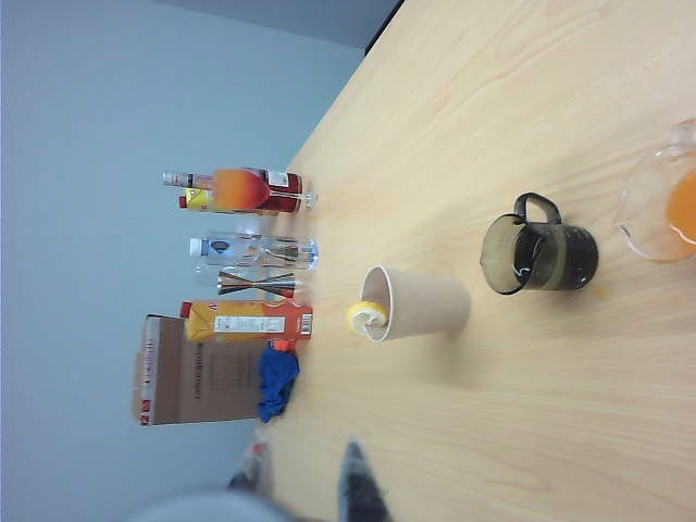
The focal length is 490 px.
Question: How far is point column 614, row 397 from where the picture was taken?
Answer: Point column 614, row 397 lies at roughly 342mm from the camera.

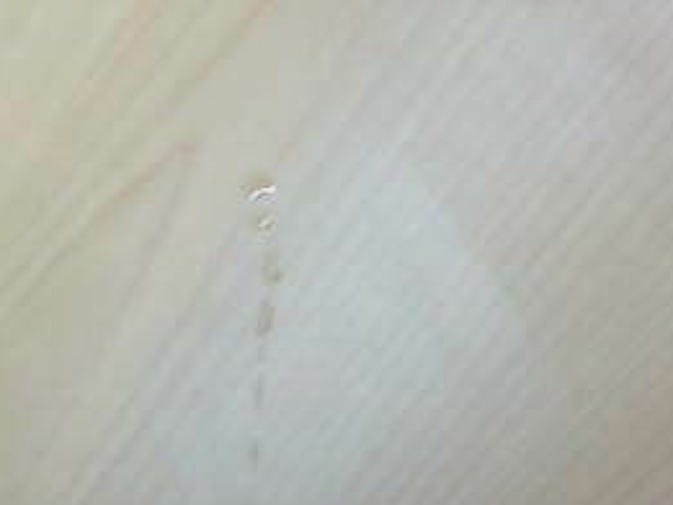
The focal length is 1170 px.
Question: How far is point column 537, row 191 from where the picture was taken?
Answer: Point column 537, row 191 lies at roughly 225mm from the camera.

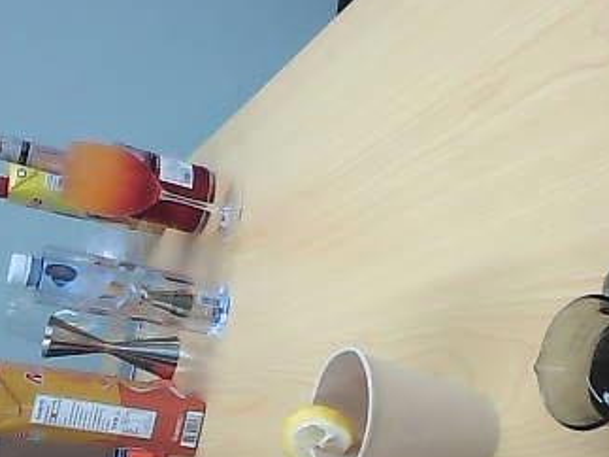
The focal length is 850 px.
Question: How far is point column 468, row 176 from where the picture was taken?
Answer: Point column 468, row 176 lies at roughly 594mm from the camera.

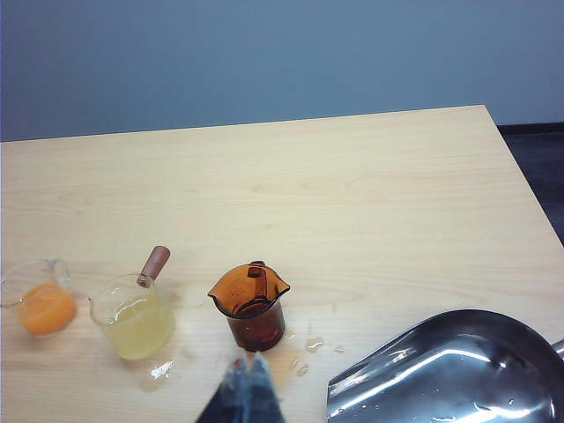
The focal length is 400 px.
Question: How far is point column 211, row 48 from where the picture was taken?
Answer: Point column 211, row 48 lies at roughly 1704mm from the camera.

